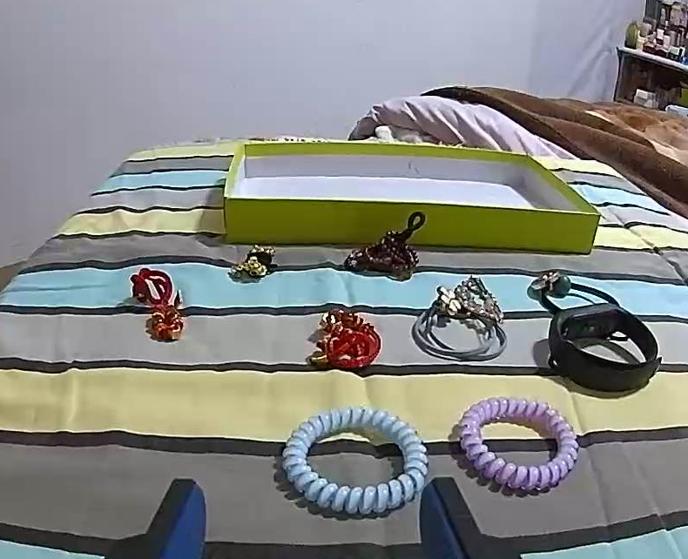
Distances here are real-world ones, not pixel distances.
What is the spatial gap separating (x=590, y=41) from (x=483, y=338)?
2.321 meters

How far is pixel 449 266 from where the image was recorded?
353 mm

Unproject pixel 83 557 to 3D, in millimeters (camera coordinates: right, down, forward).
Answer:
(-89, 92, 148)

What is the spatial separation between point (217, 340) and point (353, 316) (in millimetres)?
71

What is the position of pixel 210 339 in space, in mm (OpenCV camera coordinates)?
(-68, 30, 266)

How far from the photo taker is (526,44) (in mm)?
1863

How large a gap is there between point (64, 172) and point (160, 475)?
1.285 m

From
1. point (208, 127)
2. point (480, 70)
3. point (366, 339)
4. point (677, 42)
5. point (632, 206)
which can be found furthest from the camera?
point (677, 42)

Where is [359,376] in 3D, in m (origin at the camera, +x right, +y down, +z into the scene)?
(0.007, 0.045, 0.247)

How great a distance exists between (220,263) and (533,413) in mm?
207

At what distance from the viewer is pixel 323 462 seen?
198mm

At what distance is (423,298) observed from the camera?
31.4 cm

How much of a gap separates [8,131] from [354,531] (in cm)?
133.7

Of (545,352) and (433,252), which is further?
(433,252)

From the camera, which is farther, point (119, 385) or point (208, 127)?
point (208, 127)

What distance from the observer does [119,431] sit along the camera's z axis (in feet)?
0.665

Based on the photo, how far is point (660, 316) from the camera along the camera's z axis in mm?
316

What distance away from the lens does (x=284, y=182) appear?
1.566 feet

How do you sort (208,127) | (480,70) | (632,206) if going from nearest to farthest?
(632,206) → (208,127) → (480,70)

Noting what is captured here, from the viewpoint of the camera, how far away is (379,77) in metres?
1.603

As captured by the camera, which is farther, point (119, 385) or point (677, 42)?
point (677, 42)

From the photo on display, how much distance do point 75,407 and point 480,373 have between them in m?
0.192

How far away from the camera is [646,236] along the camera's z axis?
42.8cm
